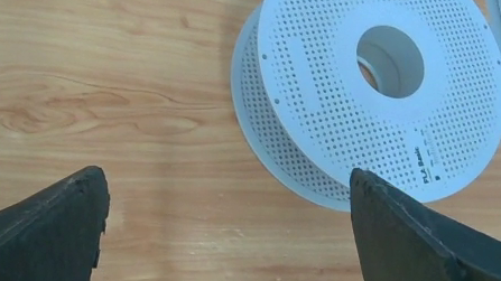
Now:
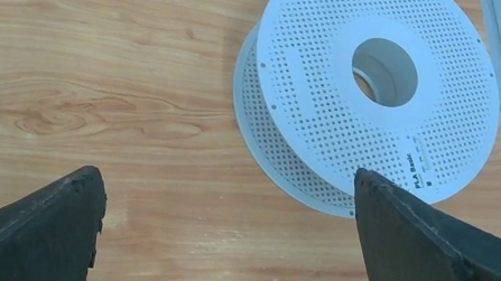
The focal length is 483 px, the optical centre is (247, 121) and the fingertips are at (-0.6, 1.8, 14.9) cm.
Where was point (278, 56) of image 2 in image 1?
[280, 46]
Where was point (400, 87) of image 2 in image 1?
[405, 77]
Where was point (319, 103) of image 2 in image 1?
[324, 95]
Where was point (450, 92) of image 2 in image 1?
[457, 81]
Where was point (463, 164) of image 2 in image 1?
[471, 156]
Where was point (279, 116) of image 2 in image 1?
[282, 111]
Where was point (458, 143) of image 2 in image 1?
[467, 135]
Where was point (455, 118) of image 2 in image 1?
[463, 108]
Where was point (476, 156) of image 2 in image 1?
[485, 148]
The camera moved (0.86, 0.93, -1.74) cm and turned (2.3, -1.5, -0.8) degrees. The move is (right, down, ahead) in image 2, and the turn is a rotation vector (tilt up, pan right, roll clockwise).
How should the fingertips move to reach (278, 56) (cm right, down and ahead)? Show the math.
In image 1: (280, 46)
Lens distortion: small
With the camera's turn undone = (280, 46) rotated by (-2.3, 1.5, 0.8) degrees = (293, 66)
Shift in x = 293 - 278 = 15 px
Pixels from centre = 293 - 247 = 46 px
Depth = (focal length · move right - pixels from centre · move ahead) / shift = (483 · 0.86 - 46 · (-1.74)) / 15 = (415.38 - (-80.04)) / 15 = 495.42 / 15 = 33.0 cm
Right of the camera = (x - centre x) · depth / focal length = (278 - 247) · 33.0 / 483 = 2.1 cm
Down from the camera = (y - centre y) · depth / focal length = (56 - 121) · 33.0 / 483 = -4.4 cm
From the fingertips = (right, down, depth) - fingertips = (2.1, -4.4, 33.0) - (-0.6, 1.8, 14.9) = (2.7, -6.2, 18.1) cm
Would closing now pinch that exact spot? no
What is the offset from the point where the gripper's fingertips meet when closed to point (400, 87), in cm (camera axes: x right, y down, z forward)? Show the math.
In image 1: (405, 77)
Lens distortion: small
With the camera's turn undone = (405, 77) rotated by (-2.3, 1.5, 0.8) degrees = (419, 98)
Shift in x = 419 - 400 = 19 px
Pixels from centre = 419 - 247 = 172 px
Depth = (focal length · move right - pixels from centre · move ahead) / shift = (483 · 0.86 - 172 · (-1.74)) / 19 = (415.38 - (-299.28)) / 19 = 714.66 / 19 = 37.6 cm
Right of the camera = (x - centre x) · depth / focal length = (400 - 247) · 37.6 / 483 = 11.9 cm
Down from the camera = (y - centre y) · depth / focal length = (87 - 121) · 37.6 / 483 = -2.6 cm
From the fingertips = (right, down, depth) - fingertips = (11.9, -2.6, 37.6) - (-0.6, 1.8, 14.9) = (12.5, -4.4, 22.7) cm
Would closing now pinch that exact spot? no
